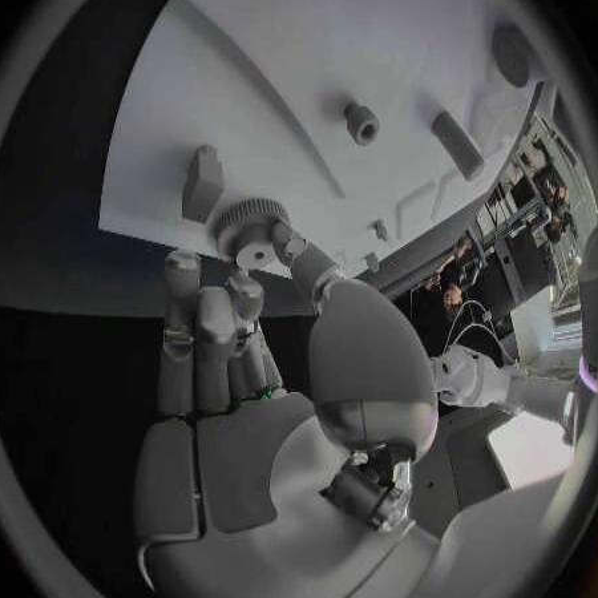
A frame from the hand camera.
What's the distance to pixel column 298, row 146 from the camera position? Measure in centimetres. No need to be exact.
9 cm.
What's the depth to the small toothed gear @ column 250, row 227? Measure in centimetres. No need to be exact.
11 cm.
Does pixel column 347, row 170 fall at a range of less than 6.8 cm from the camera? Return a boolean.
False
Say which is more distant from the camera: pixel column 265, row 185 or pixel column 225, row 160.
Pixel column 265, row 185.
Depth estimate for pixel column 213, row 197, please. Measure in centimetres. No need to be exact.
6 cm.
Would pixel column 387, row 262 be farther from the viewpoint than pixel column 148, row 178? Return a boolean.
True
